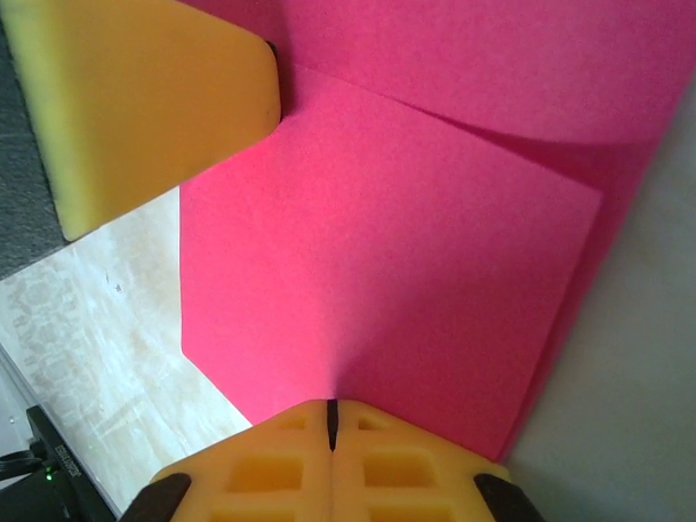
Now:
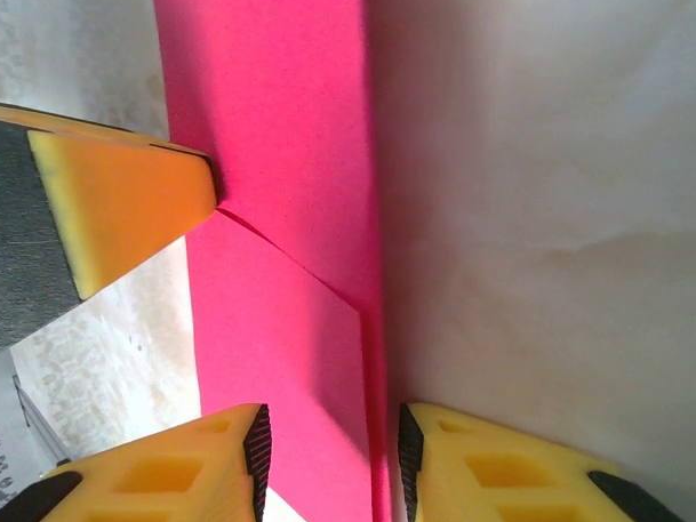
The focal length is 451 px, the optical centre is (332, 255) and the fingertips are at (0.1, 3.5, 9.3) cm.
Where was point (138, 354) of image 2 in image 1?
[116, 295]
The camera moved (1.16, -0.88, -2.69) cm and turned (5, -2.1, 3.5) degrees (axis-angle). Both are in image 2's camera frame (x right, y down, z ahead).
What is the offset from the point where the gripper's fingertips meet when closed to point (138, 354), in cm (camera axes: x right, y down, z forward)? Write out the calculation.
Match in image 1: (116, 295)
Lens distortion: small
With the camera's turn undone = (116, 295) rotated by (-5, 2.1, -3.5) degrees = (137, 347)
Parallax in y = 347 - 354 = -7 px, too small to triangulate
Estimated depth ≈ 20.8 cm
Right of the camera = (x - centre x) × depth / focal length = (138 - 332) × 20.8 / 451 = -8.9 cm
Down from the camera = (y - centre y) × depth / focal length = (354 - 255) × 20.8 / 451 = 4.6 cm
Offset = (right, down, depth) - fingertips = (-8.9, 4.6, 20.8) - (0.1, 3.5, 9.3) = (-9.0, 1.1, 11.5) cm
Would closing now pinch that exact spot? no
